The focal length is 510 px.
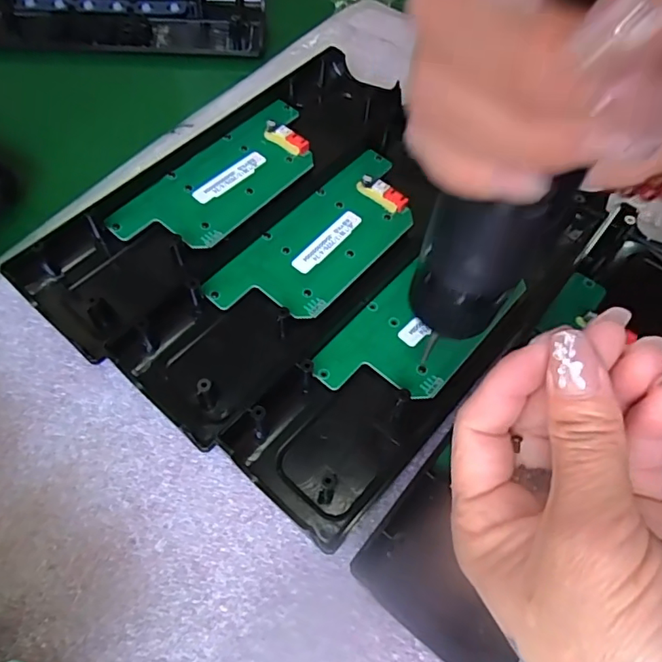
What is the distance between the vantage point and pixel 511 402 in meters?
0.165

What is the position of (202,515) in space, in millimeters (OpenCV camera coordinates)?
(-55, 79, 219)

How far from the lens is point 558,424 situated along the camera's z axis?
14.9cm

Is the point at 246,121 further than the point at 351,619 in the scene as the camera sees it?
Yes

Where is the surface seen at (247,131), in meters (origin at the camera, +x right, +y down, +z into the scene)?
(-0.051, -0.122, 0.309)

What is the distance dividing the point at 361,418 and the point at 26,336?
169 mm

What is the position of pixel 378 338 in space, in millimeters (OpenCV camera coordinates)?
(23, 3, 253)

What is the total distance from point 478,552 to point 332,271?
15.5 centimetres

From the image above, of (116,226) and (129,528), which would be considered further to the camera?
(116,226)

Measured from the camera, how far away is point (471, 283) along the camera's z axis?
160 mm

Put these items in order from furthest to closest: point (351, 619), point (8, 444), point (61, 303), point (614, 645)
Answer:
point (61, 303)
point (8, 444)
point (351, 619)
point (614, 645)

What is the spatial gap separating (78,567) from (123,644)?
0.035 meters

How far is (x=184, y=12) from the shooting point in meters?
0.392

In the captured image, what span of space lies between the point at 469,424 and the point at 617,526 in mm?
51

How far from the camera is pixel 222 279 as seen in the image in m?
0.262

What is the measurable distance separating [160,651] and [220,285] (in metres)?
0.159

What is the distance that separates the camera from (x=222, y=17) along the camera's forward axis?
0.390 m

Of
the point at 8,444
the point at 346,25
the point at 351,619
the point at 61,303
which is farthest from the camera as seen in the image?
the point at 346,25

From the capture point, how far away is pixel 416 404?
23.9 centimetres

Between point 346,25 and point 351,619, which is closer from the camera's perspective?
point 351,619

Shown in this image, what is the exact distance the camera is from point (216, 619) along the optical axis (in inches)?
7.91

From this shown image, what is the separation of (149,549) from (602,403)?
179 mm

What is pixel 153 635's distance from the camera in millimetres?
197
